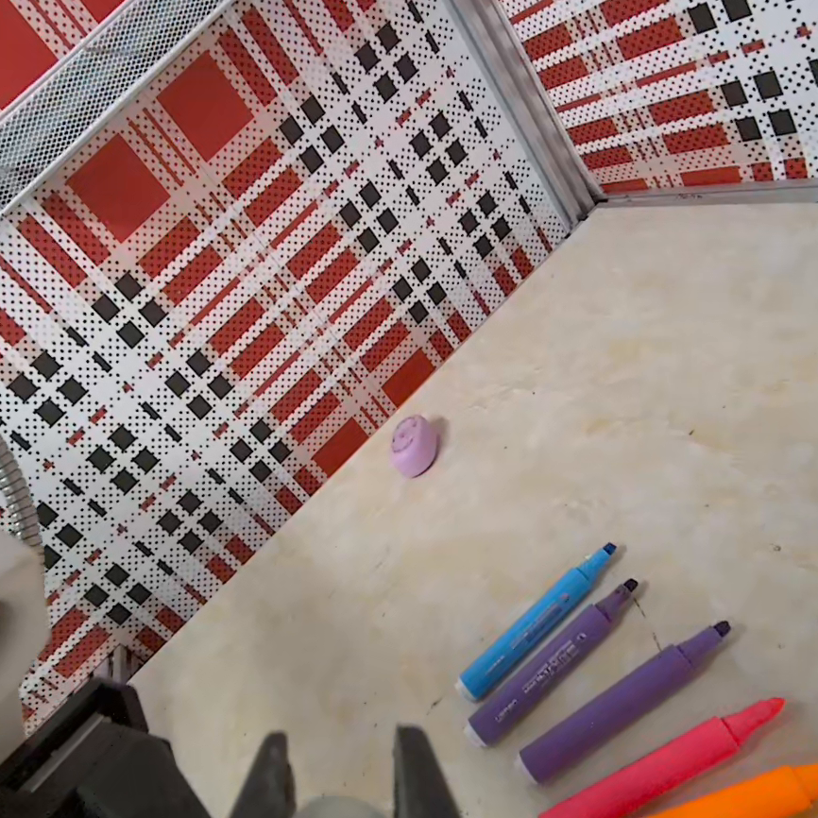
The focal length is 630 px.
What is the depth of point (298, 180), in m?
0.67
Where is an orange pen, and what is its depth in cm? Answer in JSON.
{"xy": [783, 792], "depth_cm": 25.1}
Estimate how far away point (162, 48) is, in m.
0.55
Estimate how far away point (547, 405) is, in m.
0.53
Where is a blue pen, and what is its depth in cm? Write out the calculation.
Location: (486, 671)
Opposite edges: (463, 695), (613, 545)
Size in the image = sqrt((613 - 463)**2 + (695 - 545)**2) = 212 px
Physical size ~ 12.2 cm
Distance = focal length * physical size / size in the image = 630 * 12.2 / 212 = 36.3 cm
